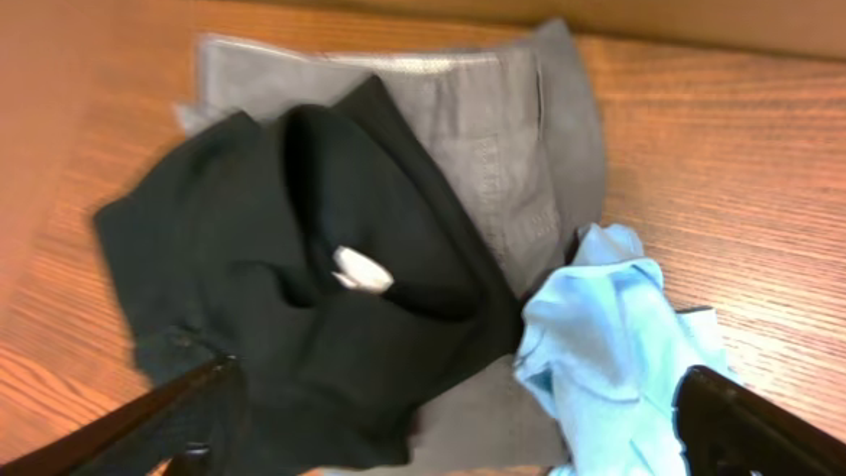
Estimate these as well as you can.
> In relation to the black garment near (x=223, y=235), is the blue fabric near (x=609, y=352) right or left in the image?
right
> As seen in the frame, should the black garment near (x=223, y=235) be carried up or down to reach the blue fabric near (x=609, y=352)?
down
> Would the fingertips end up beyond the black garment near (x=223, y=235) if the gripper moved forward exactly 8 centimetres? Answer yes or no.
No.
